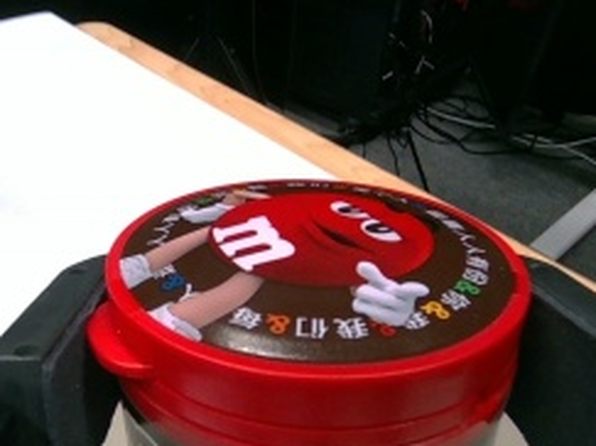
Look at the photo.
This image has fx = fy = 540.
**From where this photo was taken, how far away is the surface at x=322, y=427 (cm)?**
6.2 centimeters

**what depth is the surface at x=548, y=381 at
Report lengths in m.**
0.081 meters

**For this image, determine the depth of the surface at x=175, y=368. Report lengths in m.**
0.064 meters

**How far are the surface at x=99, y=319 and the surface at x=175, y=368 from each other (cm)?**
1.8 centimeters

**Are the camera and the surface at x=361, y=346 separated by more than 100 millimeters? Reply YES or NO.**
NO

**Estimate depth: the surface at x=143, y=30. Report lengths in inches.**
55.1 inches

